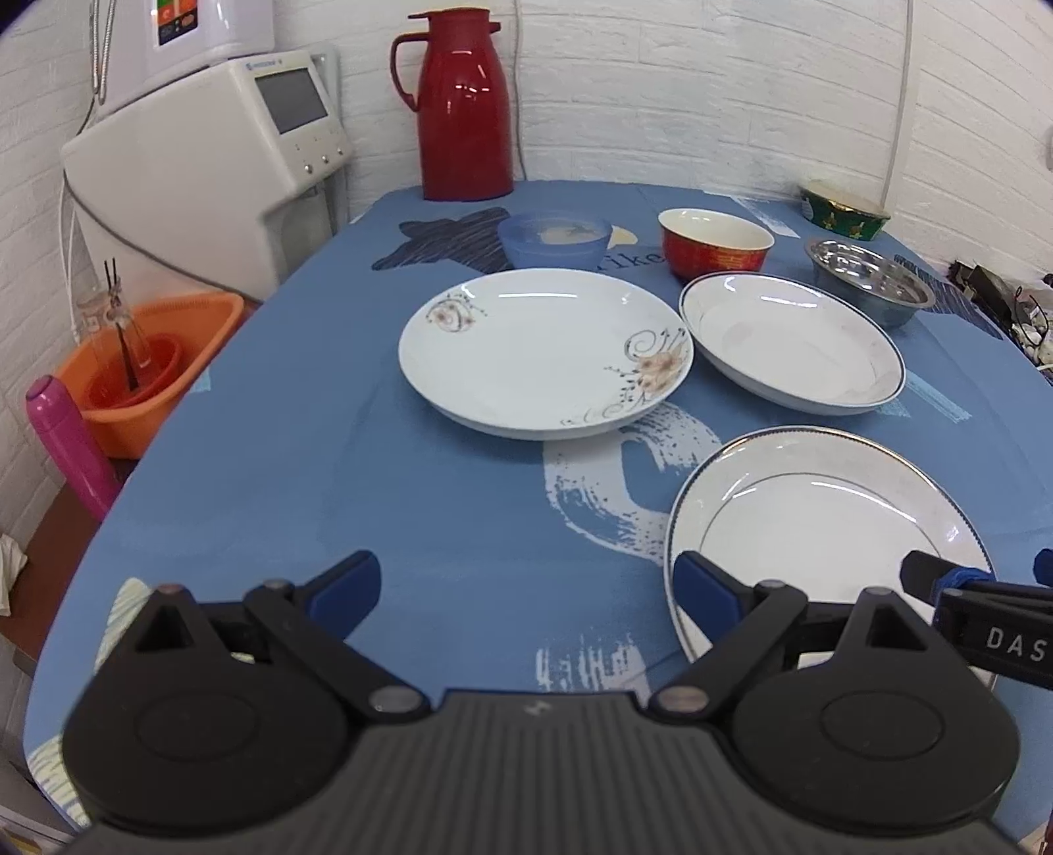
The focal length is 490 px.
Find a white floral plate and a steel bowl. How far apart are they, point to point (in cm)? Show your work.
White floral plate: at (520, 354), depth ≈ 33.1 cm
Steel bowl: at (886, 307), depth ≈ 34.7 cm
Offset across the image ≈ 32.5 cm
Depth offset = 34.7 − 33.1 = 1.6 cm
Distance = √(offset across the image² + depth offset²) = √(32.5² + 1.6²) = 32.5 cm
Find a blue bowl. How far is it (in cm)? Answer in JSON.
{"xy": [550, 247], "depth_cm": 38.3}
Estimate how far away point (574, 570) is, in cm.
21.5
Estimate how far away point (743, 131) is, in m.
0.648
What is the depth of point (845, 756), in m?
0.042
